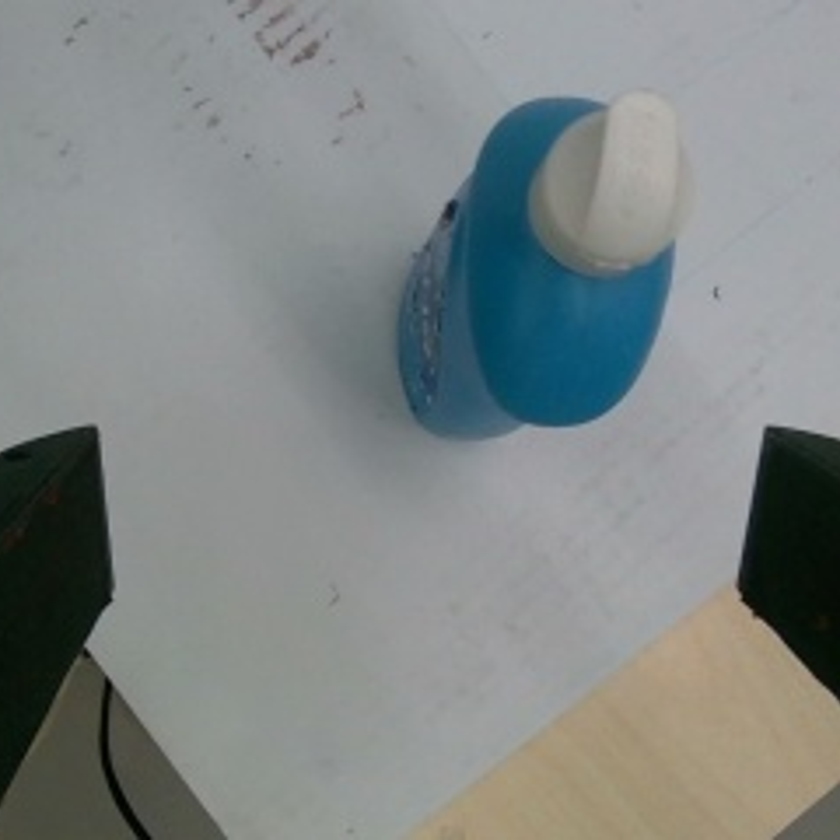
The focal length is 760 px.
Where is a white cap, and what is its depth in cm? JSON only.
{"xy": [614, 183], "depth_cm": 15.3}
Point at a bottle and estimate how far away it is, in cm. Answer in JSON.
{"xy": [540, 271], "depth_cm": 17.7}
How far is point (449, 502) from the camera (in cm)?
34.3
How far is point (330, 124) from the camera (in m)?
0.35
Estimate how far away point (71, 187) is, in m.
0.34
